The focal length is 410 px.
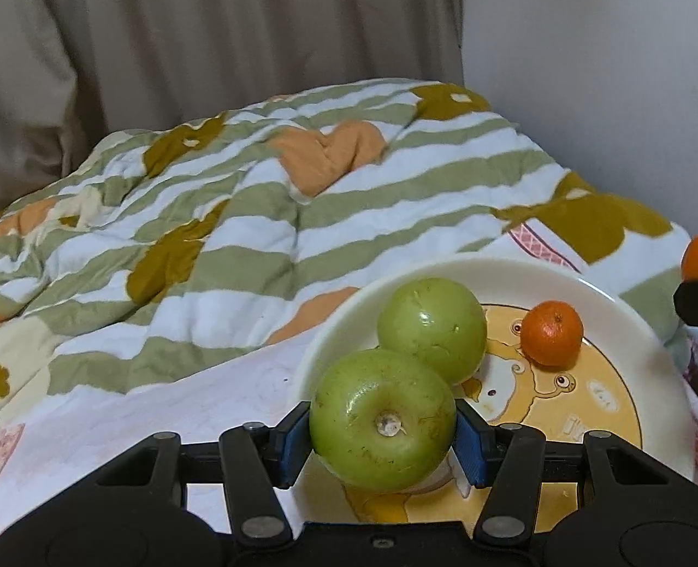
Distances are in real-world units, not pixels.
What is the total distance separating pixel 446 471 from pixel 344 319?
9.5 centimetres

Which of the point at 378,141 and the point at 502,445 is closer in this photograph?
the point at 502,445

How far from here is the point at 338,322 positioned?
215 millimetres

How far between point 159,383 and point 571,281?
0.423m

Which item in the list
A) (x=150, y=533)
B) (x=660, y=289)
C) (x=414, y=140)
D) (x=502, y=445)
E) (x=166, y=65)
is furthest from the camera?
(x=166, y=65)

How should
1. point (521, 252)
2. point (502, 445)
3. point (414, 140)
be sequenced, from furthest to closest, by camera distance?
point (414, 140) → point (521, 252) → point (502, 445)

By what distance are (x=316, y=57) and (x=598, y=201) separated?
3.361 feet

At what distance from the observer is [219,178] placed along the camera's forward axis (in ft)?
2.497

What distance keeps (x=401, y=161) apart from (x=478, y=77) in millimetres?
592

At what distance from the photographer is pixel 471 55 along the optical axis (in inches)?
41.49

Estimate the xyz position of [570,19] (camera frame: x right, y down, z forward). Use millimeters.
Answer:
(447, -576, 636)

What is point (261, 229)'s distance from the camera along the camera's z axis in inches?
23.22

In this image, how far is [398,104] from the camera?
34.08 inches

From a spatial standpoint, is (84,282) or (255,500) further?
(84,282)

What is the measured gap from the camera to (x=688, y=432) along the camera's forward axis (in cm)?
13.7

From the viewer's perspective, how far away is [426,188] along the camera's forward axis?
2.182 ft

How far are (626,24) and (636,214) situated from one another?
0.441 meters

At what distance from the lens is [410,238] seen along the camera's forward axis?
561 millimetres

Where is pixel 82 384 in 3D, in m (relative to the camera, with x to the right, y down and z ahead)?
(-0.383, 0.132, 0.477)

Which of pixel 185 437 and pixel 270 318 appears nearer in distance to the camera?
pixel 185 437

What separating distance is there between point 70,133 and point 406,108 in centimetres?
93.4

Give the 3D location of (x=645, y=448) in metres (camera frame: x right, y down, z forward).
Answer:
(0.154, 0.084, 0.158)

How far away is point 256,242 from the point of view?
567 mm
